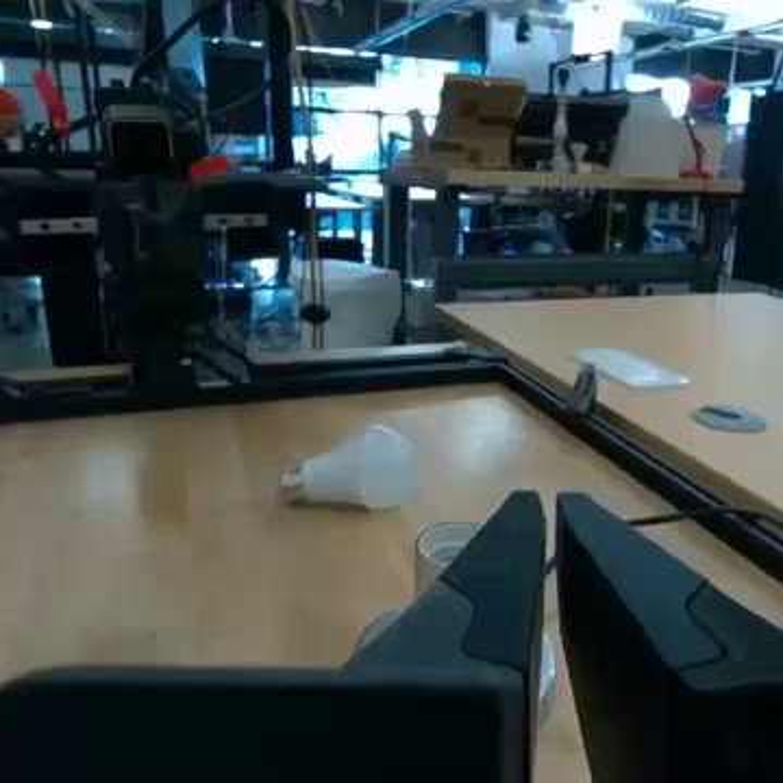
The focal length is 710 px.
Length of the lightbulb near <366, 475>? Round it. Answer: 8 centimeters
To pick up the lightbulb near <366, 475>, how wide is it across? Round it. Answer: 5 centimeters
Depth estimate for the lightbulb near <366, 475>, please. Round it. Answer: 50 centimeters
